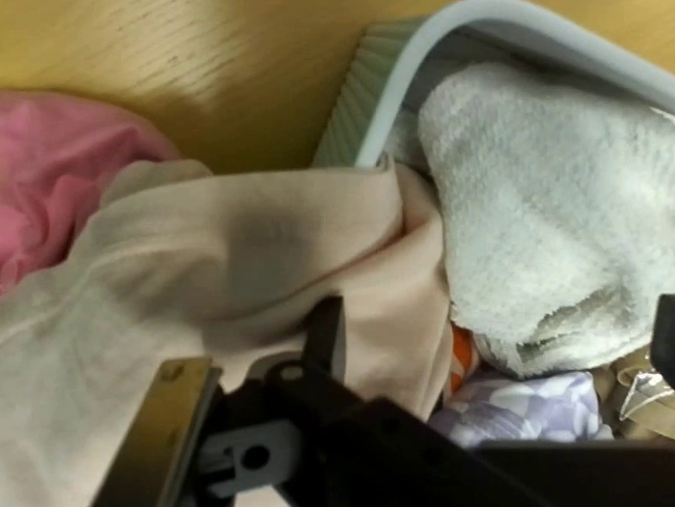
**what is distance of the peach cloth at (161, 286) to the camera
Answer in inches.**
Measured from the camera, the peach cloth at (161, 286) is 6.6 in away.

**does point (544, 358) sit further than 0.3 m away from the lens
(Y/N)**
N

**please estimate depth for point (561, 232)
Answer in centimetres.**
Point (561, 232) lies at roughly 18.2 cm from the camera.

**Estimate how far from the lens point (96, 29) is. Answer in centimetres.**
Looking through the camera, point (96, 29) is about 28.6 cm away.

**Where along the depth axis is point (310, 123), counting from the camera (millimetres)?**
The range from the camera to point (310, 123) is 309 mm.

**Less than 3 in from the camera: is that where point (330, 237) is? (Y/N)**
N

